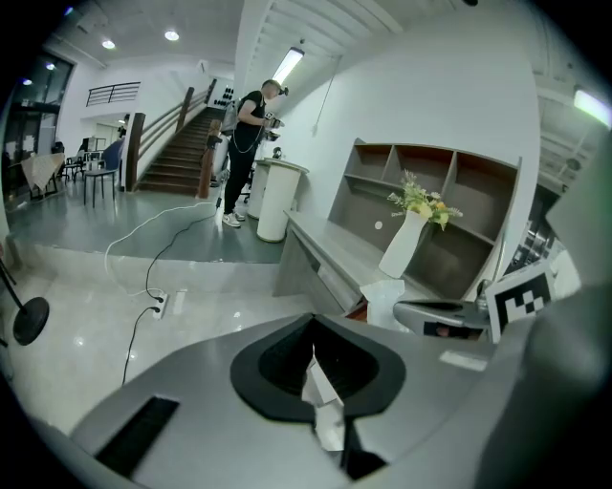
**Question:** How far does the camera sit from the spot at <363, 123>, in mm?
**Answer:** 901 mm

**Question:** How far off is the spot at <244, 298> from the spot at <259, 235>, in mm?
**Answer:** 623 mm

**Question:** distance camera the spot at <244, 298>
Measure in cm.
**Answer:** 101.8 cm

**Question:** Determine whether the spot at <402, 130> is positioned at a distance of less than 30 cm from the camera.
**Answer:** no

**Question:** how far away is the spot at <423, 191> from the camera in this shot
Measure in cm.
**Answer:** 38.6 cm

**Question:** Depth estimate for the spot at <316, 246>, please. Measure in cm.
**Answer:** 54.5 cm

